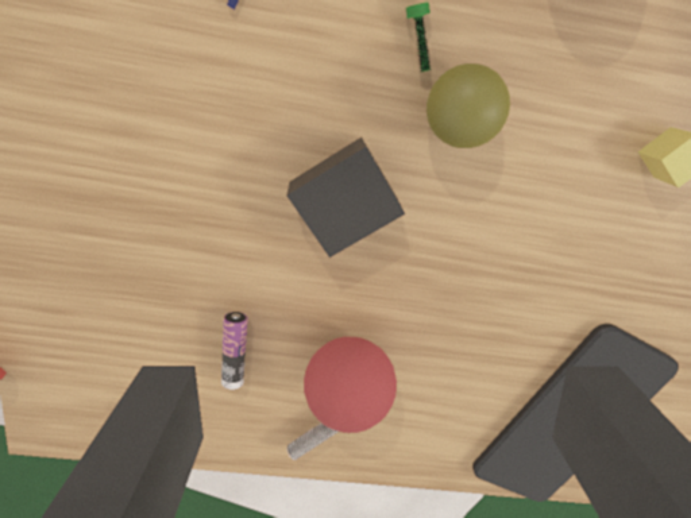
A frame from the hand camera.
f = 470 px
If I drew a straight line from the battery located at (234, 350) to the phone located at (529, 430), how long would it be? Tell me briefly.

About 218 mm apart.

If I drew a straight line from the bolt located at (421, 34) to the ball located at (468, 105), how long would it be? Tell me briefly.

About 47 mm apart.

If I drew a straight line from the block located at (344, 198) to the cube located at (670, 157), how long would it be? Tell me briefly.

About 171 mm apart.

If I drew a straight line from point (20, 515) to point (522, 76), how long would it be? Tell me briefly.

About 1786 mm apart.

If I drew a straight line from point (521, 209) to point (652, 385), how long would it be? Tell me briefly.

About 168 mm apart.

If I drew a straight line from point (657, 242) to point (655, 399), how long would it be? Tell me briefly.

About 130 mm apart.

